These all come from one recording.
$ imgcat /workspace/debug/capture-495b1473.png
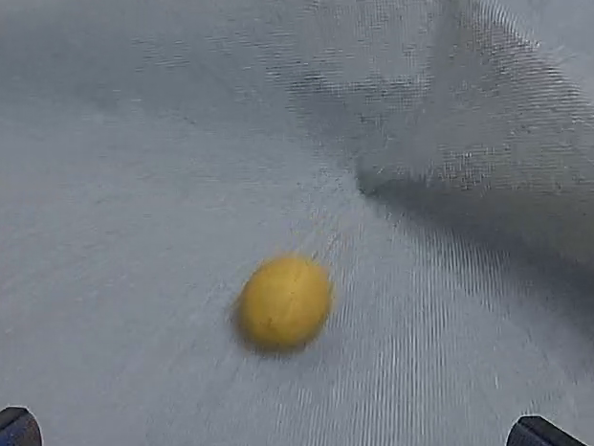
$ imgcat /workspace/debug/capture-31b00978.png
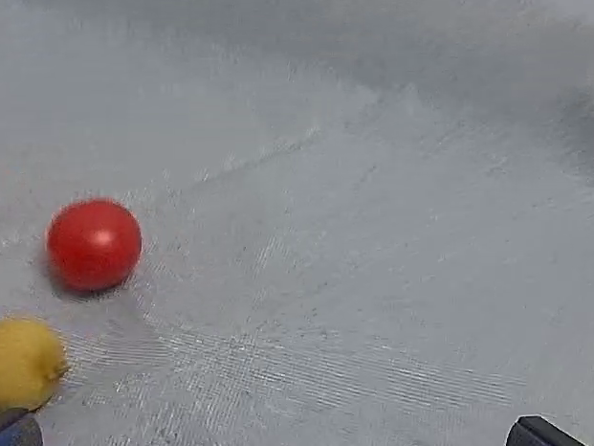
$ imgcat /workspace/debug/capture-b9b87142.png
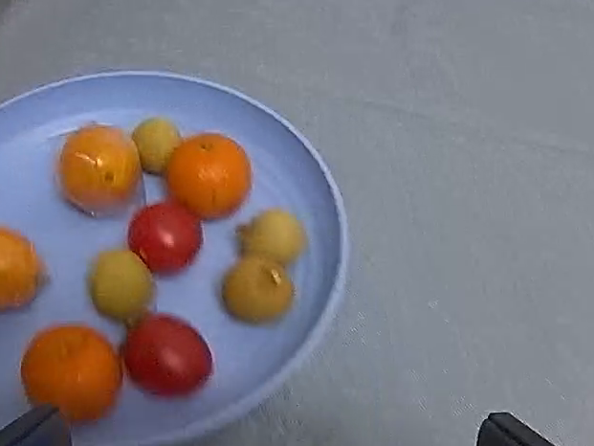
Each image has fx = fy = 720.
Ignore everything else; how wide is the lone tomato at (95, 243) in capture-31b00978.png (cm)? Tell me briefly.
3.0 cm wide.
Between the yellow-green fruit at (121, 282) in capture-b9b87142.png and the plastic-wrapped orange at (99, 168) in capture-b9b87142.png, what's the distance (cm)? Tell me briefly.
About 5.4 cm, straight-line.
